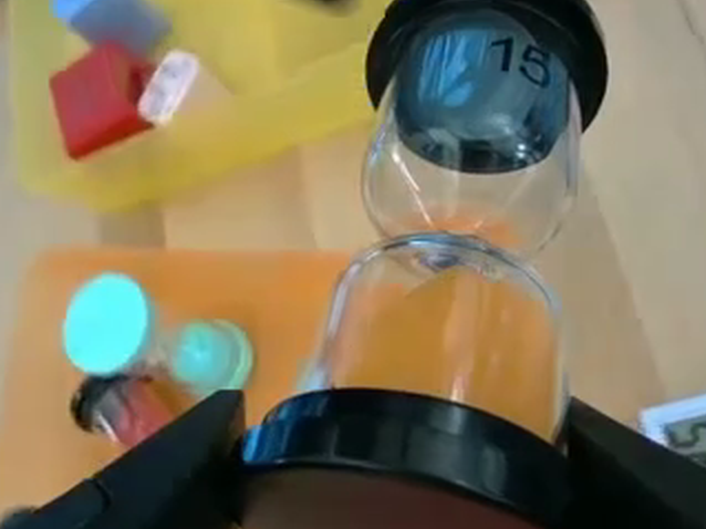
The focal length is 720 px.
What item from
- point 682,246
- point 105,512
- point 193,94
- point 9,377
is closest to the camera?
point 105,512

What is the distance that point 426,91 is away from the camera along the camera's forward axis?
121 mm

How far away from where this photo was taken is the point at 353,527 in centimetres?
8.5

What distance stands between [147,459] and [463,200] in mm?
60

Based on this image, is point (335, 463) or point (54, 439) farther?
point (54, 439)

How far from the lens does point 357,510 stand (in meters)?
0.08

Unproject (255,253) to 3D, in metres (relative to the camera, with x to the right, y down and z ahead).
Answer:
(-0.055, -0.006, 0.402)

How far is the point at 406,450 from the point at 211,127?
325 mm

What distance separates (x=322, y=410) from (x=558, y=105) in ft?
0.23

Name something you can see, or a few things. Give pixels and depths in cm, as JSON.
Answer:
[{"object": "hourglass", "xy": [459, 271], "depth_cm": 9.4}]

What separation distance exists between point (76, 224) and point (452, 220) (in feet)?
1.30

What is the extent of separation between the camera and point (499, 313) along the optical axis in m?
0.09

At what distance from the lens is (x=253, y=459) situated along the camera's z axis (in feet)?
0.27

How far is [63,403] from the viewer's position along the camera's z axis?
16.35 inches

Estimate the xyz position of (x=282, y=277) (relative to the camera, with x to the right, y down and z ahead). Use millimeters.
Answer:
(-39, 8, 392)

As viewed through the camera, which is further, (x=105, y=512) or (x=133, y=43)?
(x=133, y=43)

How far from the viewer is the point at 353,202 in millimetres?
391

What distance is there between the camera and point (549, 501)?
0.255 ft
